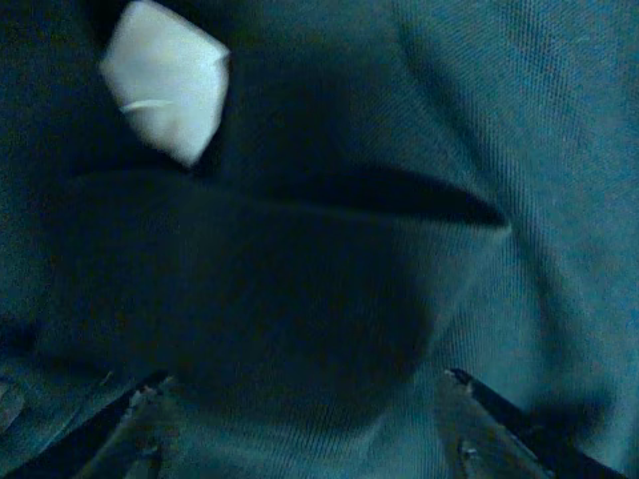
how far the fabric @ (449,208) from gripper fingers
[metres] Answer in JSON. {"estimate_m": 0.057}
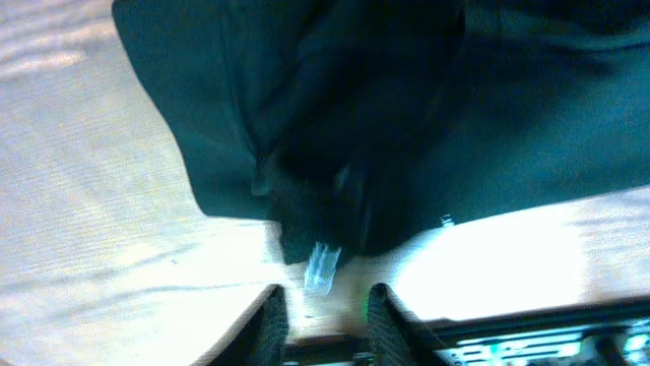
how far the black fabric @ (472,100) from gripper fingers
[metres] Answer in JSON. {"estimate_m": 0.183}
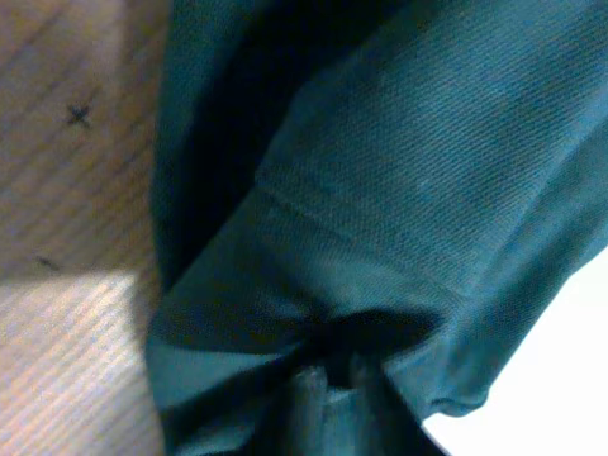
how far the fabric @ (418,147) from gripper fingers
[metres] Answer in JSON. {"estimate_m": 0.054}
